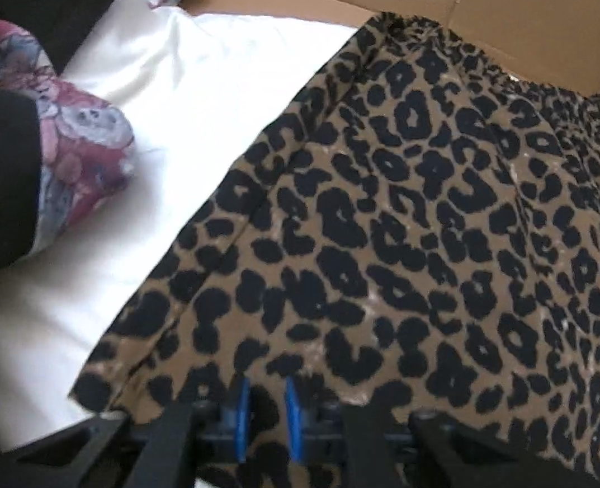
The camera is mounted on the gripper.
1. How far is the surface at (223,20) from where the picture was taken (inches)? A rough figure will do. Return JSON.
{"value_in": 12}
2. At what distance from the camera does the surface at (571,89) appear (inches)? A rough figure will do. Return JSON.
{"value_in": 15}
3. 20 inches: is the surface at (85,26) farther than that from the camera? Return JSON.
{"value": false}
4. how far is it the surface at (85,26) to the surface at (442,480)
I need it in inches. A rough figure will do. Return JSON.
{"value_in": 11}
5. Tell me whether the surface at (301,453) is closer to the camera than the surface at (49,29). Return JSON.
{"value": true}
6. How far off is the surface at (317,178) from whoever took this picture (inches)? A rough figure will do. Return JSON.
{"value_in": 8}
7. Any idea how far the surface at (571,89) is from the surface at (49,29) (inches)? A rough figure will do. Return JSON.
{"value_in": 20}
